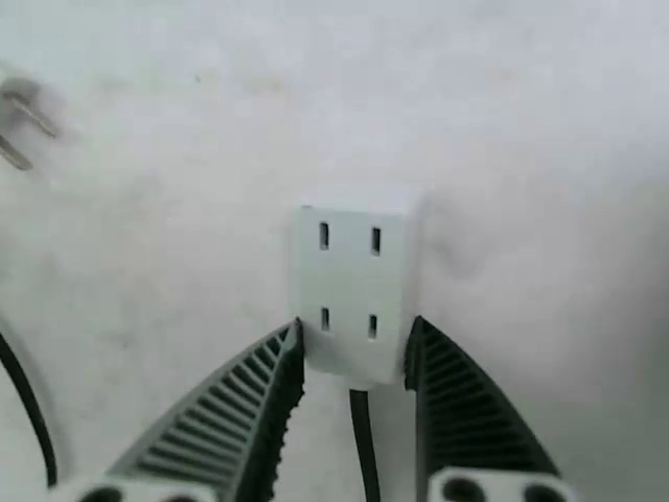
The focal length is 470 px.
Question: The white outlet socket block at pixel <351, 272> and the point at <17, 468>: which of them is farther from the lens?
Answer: The point at <17, 468>

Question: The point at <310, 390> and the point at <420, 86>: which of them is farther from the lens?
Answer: The point at <310, 390>

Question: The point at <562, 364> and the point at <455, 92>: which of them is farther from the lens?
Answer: The point at <562, 364>

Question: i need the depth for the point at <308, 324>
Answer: About 12.6 cm

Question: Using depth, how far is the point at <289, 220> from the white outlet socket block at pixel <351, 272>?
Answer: About 2.3 cm

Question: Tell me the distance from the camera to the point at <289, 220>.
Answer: About 12.7 cm

